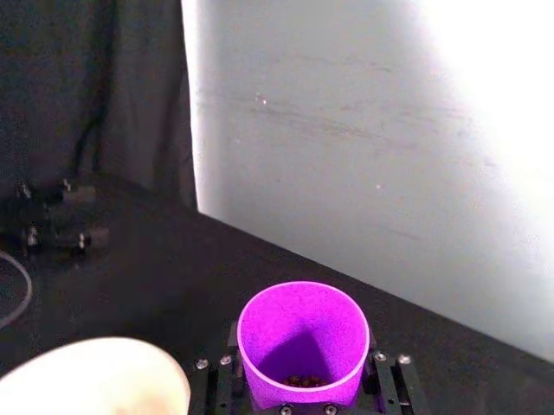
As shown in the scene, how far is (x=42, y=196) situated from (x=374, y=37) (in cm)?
60.8

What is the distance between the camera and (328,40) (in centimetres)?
70.0

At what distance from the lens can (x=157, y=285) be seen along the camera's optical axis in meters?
0.445

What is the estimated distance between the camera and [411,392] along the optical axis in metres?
0.121

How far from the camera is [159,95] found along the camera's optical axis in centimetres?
87.0

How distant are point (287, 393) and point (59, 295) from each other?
1.329 feet

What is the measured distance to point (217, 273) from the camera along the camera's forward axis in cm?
47.6

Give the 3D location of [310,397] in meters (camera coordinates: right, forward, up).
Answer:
(0.012, 0.117, -0.066)

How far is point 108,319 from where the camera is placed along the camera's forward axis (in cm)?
38.3

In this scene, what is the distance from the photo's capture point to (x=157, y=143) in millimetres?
919

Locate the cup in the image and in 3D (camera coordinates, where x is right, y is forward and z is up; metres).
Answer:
(299, 341), at (0.011, 0.165, -0.065)

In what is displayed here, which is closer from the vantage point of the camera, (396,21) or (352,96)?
(396,21)

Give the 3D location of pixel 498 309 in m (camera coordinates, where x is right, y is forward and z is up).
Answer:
(0.434, 0.660, -0.198)

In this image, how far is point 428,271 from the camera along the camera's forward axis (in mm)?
721

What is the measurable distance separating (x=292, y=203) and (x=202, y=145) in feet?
1.137

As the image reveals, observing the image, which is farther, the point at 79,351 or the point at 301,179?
the point at 301,179

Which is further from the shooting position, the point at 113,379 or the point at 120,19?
the point at 120,19

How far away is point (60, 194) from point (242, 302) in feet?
0.823
